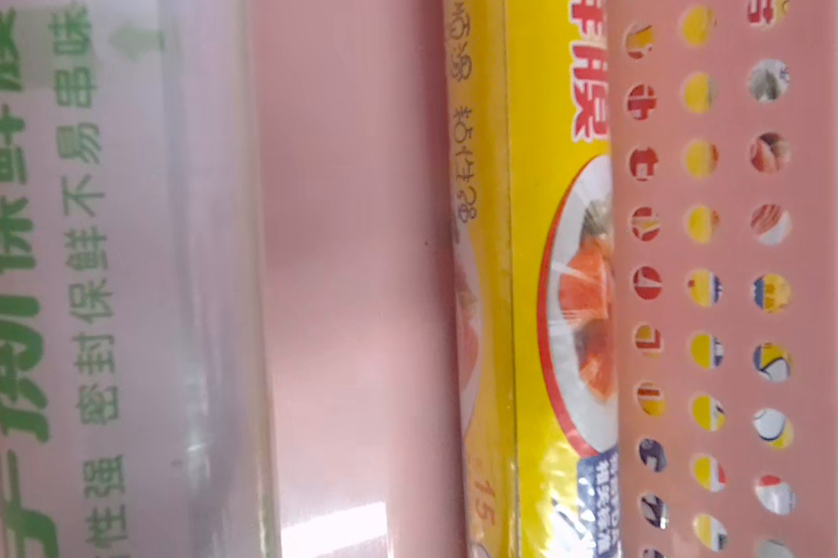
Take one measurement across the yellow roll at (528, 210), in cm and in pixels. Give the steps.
Real size ≈ 3.8 cm
Edge pixels: (454, 213), (609, 208)
Apparent size = √((609 − 454)² + (213 − 208)²) = 155 px
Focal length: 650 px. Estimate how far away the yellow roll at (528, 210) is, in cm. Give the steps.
Depth = focal length × real size ÷ apparent size = 650 × 3.8 ÷ 155 = 15.9 cm
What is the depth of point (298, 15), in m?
0.158
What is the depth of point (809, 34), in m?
0.137
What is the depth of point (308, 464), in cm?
16.5
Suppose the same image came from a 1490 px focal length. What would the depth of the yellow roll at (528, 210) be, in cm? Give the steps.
Depth = focal length × real size ÷ apparent size = 1490 × 3.8 ÷ 155 = 36.5 cm
